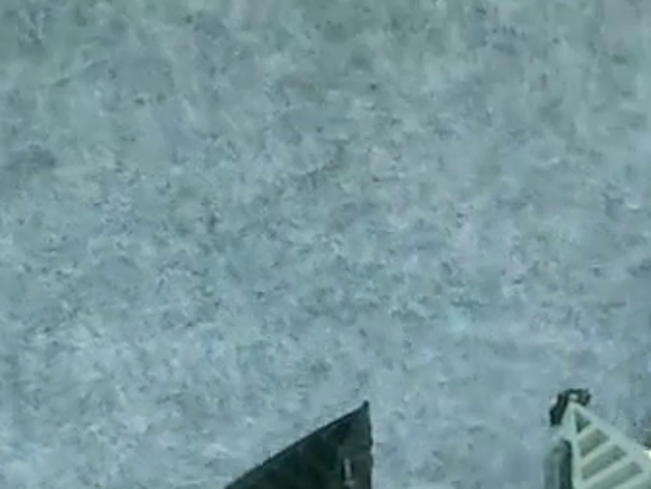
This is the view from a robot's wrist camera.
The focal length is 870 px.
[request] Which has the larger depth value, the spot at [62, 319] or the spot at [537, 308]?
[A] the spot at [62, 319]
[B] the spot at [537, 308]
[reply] A
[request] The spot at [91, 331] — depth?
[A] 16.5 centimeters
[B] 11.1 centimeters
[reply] A
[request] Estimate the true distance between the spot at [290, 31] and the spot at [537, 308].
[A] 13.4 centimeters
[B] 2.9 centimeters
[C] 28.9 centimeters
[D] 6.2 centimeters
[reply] D
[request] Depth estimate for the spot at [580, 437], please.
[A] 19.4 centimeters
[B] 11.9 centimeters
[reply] B
